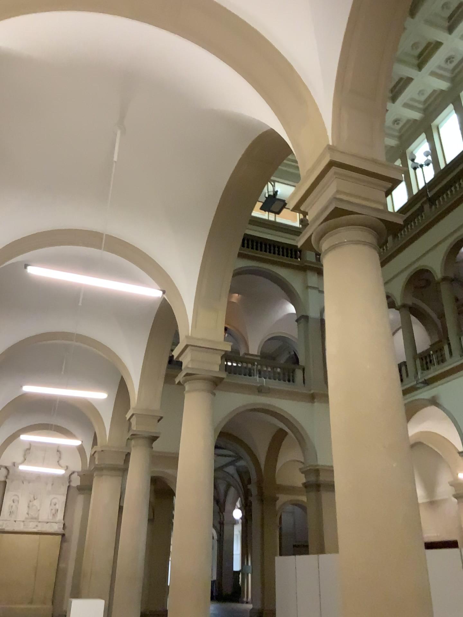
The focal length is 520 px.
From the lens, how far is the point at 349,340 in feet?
12.3

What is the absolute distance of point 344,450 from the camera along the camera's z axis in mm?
3436

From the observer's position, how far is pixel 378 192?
14.4 ft

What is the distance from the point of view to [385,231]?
4.39 metres

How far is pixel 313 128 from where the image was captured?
459 centimetres

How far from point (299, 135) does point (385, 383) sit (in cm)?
233

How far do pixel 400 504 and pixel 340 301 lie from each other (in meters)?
1.49

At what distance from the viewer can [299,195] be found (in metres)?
4.56

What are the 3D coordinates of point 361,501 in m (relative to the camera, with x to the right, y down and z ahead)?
(0.82, 1.23, 3.26)

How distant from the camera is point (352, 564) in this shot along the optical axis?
3125 millimetres

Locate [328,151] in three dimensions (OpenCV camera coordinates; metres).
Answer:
(0.82, -1.34, 4.46)

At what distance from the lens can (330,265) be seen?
4188mm

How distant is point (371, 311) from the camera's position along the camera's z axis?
3.87 m

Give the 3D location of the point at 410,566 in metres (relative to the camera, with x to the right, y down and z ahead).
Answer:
(1.04, 1.53, 3.04)
